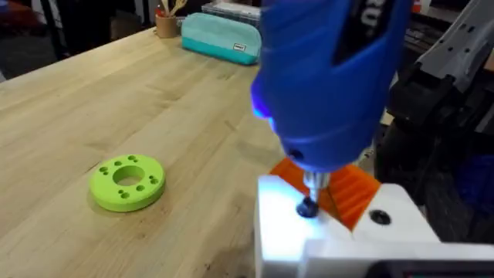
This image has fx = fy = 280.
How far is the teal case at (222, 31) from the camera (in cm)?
67.5
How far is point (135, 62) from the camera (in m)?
0.634
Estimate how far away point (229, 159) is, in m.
0.409
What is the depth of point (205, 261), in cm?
28.6
